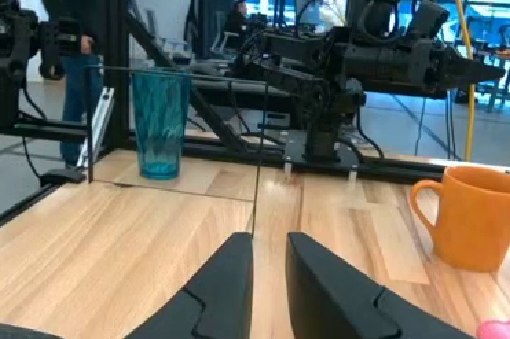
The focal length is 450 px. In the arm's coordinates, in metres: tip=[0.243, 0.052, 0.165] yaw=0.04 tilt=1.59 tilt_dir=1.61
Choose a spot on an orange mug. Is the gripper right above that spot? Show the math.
Orange mug: at (476, 214)
Where the gripper would land: below the picture
Offset right in the picture ≈ 0.252 m
Offset up in the picture ≈ 0.320 m
Picture right, in the arm's axes = (cos(yaw), sin(yaw)) = (cos(0.04), sin(0.04)) = (0.999, 0.040)
Picture up, in the arm's axes = (-sin(yaw), cos(yaw)) = (-0.040, 0.999)
Move = offset right × picture right + offset up × picture up = 0.252 × (0.999, 0.040) + 0.320 × (-0.040, 0.999) = (0.239, 0.330) m
New position = tip + move = (0.243, 0.052) + (0.239, 0.330) = (0.482, 0.382) m
Distance to move = √(0.239² + 0.330²) = 0.407 m
Lined up (within 0.02 m)? 0.407 ≥ 0.02, so no
